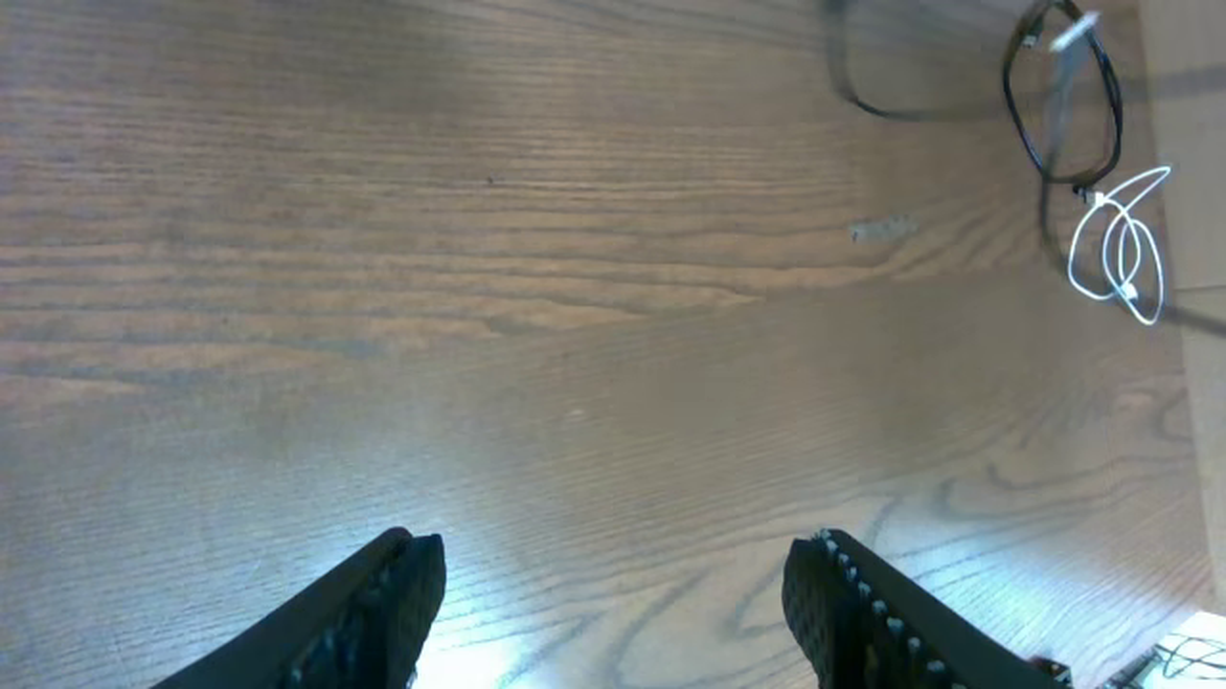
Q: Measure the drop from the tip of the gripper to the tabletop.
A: 27.5cm
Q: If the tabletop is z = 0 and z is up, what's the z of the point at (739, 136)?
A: 0.0cm
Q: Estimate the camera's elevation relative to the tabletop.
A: 36.2cm
